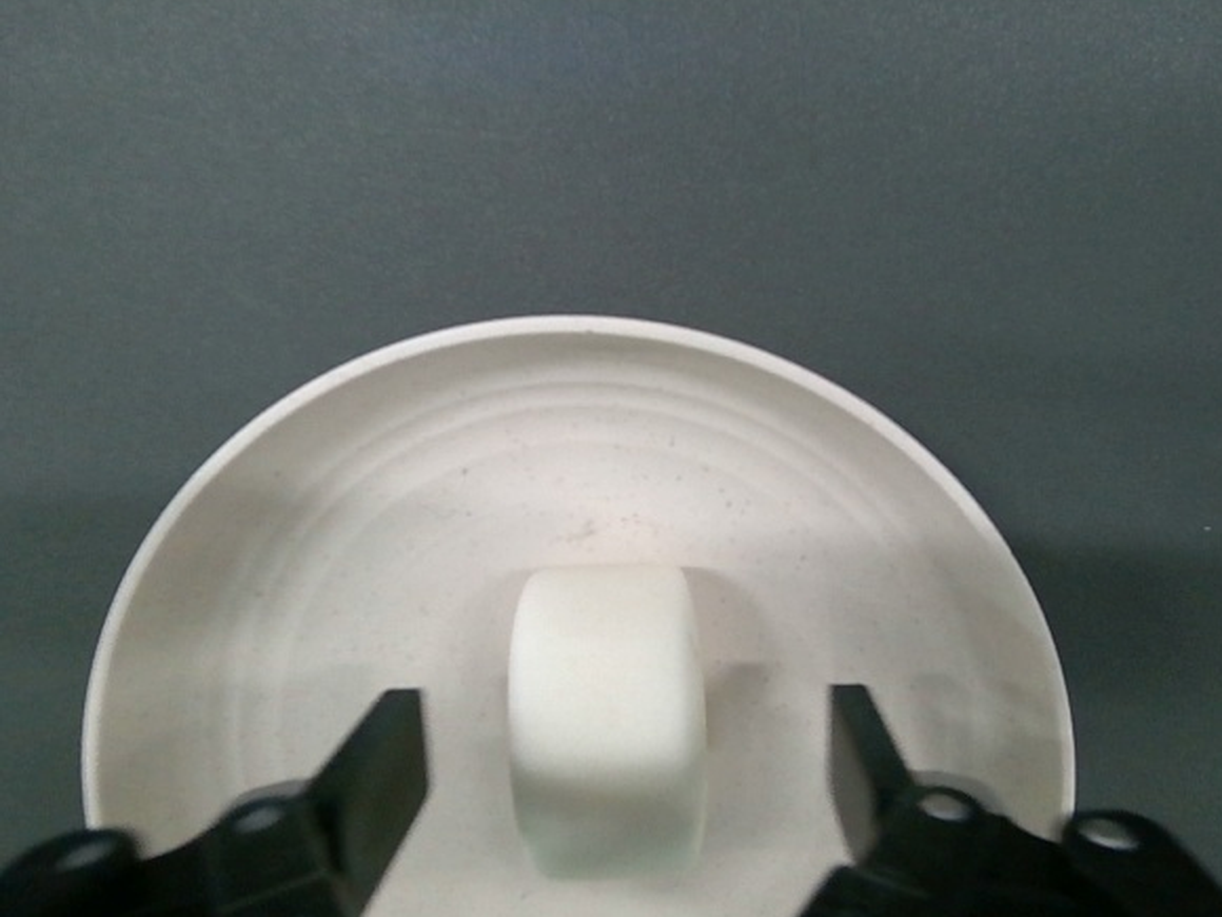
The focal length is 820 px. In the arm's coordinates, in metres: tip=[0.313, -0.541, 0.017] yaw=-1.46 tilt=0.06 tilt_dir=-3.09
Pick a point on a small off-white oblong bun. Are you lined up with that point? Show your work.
Small off-white oblong bun: at (607, 717)
Going straight down, the gripper lands at: (629, 750)
Offset right in the image ≈ -0.002 m
Offset up in the image ≈ 0.015 m
Image right, in the arm's axes = (cos(yaw), sin(yaw)) = (cos(-1.46), sin(-1.46)) = (0.111, -0.994)
Image up, in the arm's axes = (-sin(yaw), cos(yaw)) = (0.994, 0.111)
Move = offset right × image right + offset up × image up = -0.002 × (0.111, -0.994) + 0.015 × (0.994, 0.111) = (0.015, 0.004) m
Target = tip + move = (0.313, -0.541) + (0.015, 0.004) = (0.328, -0.537) m
Distance to move = √(0.015² + 0.004²) = 0.016 m
Lined up (within 0.02 m)? 0.016 < 0.02, so yes
